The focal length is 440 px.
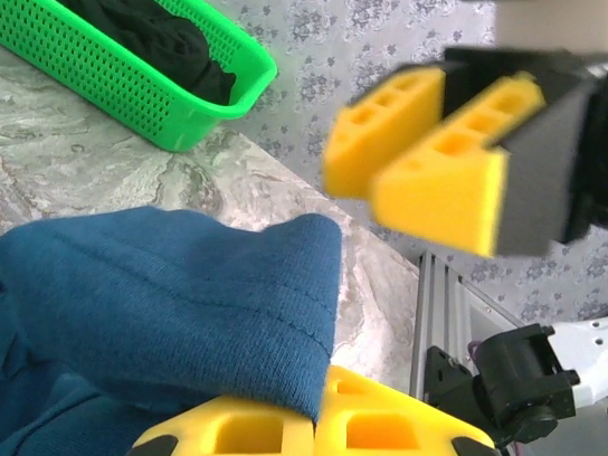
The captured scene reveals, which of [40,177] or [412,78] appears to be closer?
[412,78]

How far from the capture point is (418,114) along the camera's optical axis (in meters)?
0.167

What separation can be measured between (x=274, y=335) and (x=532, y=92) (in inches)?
4.62

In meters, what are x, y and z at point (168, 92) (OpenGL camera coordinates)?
(-0.134, 0.134, -0.432)

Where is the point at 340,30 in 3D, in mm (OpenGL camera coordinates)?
(51, 275, -607)

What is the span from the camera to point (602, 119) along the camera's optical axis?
0.146 metres

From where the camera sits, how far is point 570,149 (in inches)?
5.32

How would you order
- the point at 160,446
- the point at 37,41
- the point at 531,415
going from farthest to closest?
the point at 37,41 → the point at 531,415 → the point at 160,446

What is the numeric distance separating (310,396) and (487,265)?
0.713m

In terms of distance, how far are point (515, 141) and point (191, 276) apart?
95 millimetres

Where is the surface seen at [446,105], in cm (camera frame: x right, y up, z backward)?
(5.7, 4.9, -17.3)

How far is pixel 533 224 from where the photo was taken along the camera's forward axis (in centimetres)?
14.1

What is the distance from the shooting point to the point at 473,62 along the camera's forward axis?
17.3cm

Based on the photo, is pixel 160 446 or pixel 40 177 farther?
pixel 40 177

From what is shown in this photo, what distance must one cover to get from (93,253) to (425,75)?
0.136 m

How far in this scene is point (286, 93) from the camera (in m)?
0.671

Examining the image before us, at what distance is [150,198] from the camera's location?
0.454 m

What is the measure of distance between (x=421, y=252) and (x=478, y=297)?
0.397ft

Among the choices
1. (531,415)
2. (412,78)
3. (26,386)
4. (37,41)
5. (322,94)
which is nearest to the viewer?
(412,78)

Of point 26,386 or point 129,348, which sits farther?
point 26,386

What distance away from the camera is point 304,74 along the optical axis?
65.0cm

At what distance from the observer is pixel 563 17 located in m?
0.157

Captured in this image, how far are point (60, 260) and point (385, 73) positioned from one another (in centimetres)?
59.7
